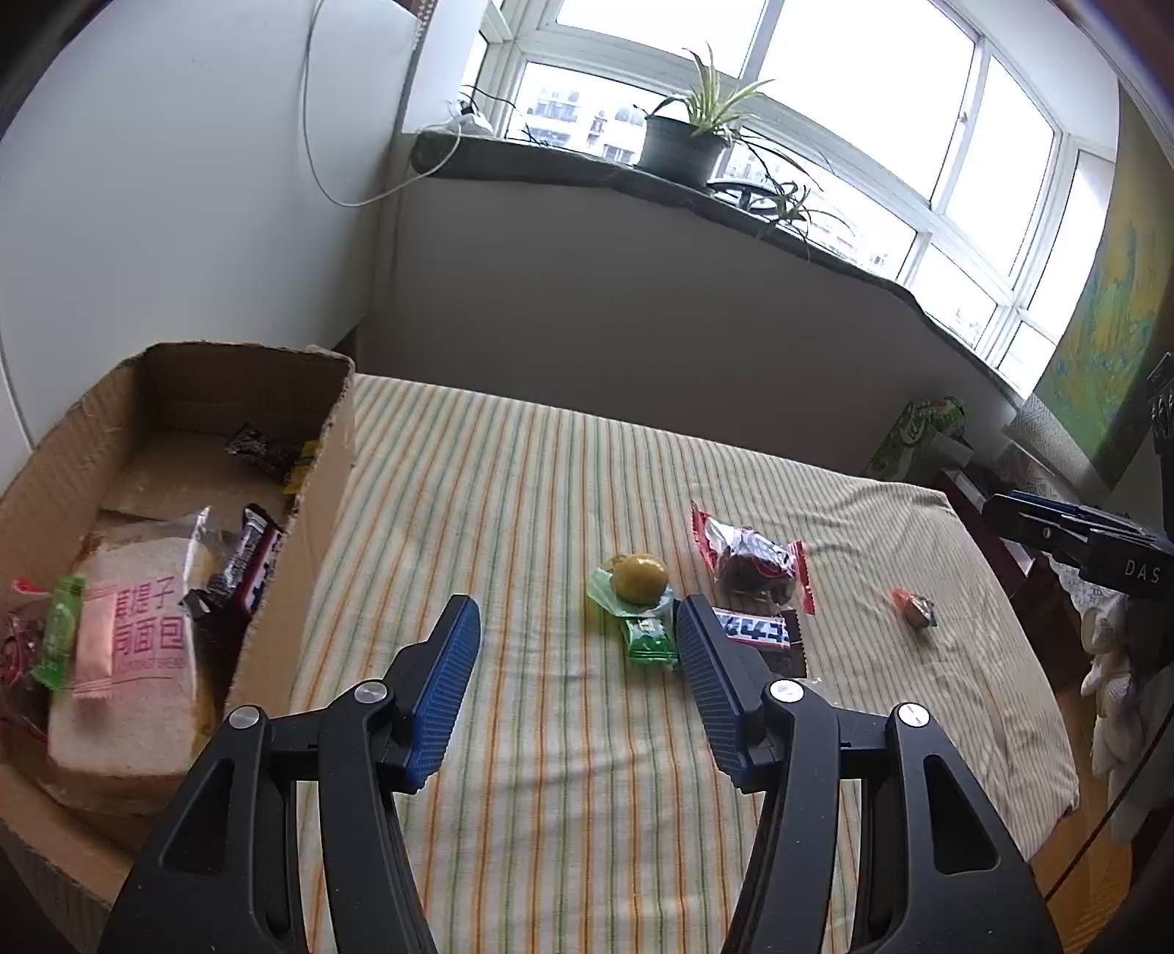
How wide is the yellow round snack @ column 637, row 577 where the fingers would close on it?
1: 14 millimeters
2: 127 millimeters
3: 60 millimeters
4: 28 millimeters
4
How far is the yellow round snack @ column 637, row 577 from me, looking through this camera?
1: 379 millimeters
2: 124 millimeters
3: 663 millimeters
4: 217 millimeters
4
